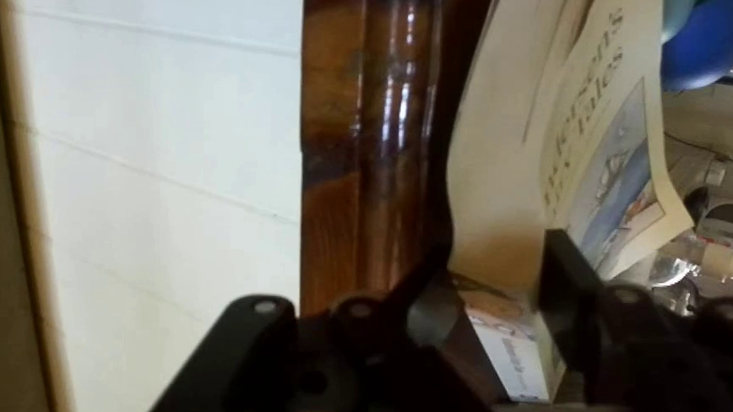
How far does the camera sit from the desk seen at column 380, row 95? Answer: ~171 mm
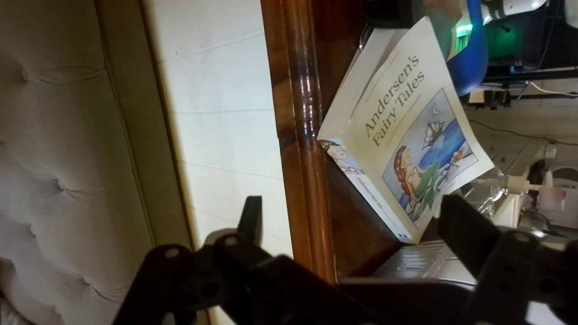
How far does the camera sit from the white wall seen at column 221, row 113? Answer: ~445 mm
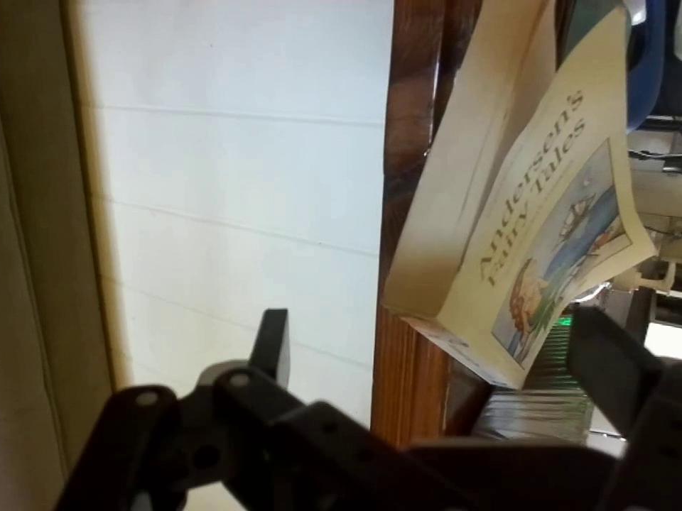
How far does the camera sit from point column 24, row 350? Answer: ~415 mm
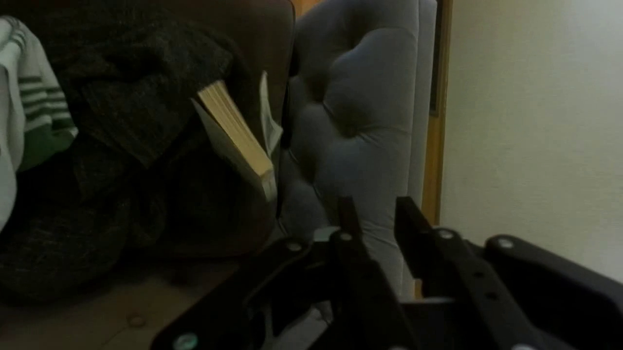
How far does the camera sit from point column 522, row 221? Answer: ~1201 mm
